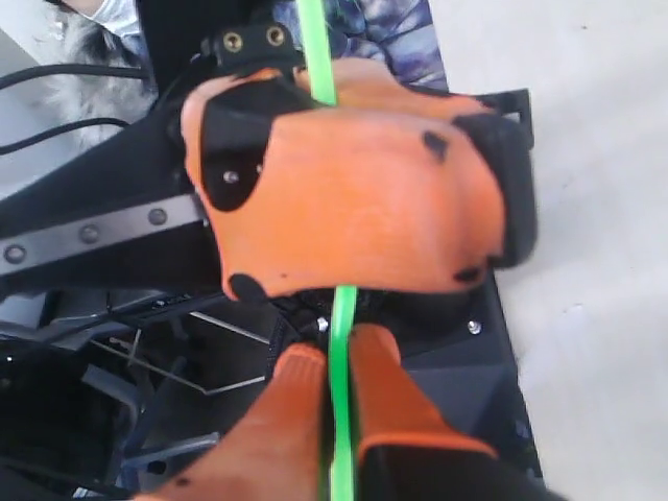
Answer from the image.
Prompt: If I'm looking through this camera, how far away is the surface at column 639, row 148? I need it in mm. No need to be exact.
Response: Approximately 398 mm

Prompt: What's the range from the camera to the surface at column 381, row 362? I need it in mm. No need to be exact.
Response: Approximately 96 mm

Prompt: How far is the surface at column 556, row 201 beyond the surface at column 379, row 361 as seen from the camera? I need it in mm. No need to be exact.
Response: Approximately 319 mm

Prompt: Which one's nearer, the surface at column 415, row 466 or the surface at column 652, row 45?
Response: The surface at column 415, row 466

Prompt: Is the surface at column 655, row 459 less than 500 mm away from where the picture was taken?
Response: Yes

Prompt: Please estimate how far the surface at column 639, row 148 lies from the surface at column 655, row 459. I need it in mm. No need to be exact.
Response: Approximately 226 mm

